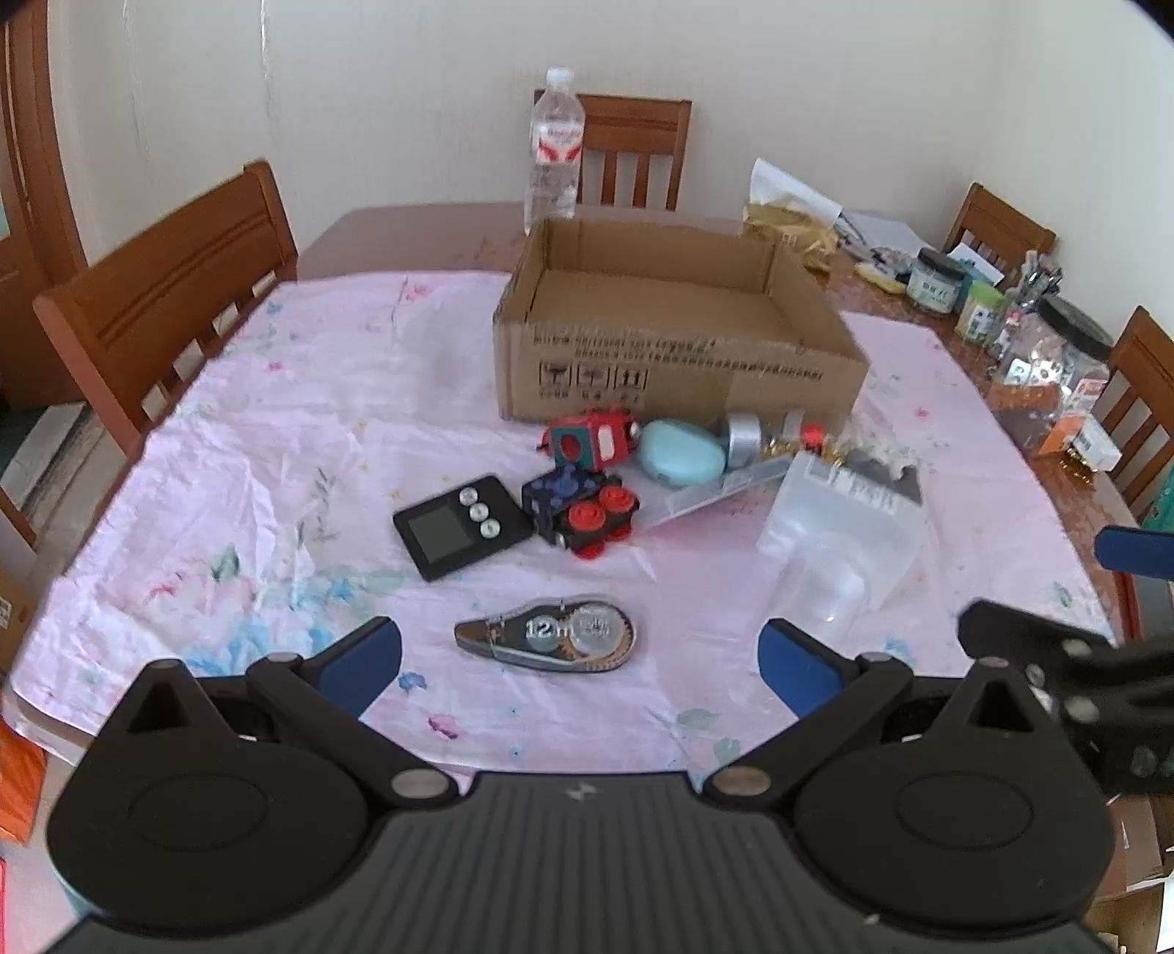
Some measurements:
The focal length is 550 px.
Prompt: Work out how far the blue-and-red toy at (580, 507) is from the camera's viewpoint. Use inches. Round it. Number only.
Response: 11

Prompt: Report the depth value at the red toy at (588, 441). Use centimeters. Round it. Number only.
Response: 30

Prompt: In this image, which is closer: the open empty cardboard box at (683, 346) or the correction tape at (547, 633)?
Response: correction tape

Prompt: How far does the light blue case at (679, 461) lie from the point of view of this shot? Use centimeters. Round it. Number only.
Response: 33

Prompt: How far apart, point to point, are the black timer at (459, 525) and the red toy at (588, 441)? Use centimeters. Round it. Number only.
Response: 9

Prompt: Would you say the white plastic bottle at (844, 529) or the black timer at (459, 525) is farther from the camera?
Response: black timer

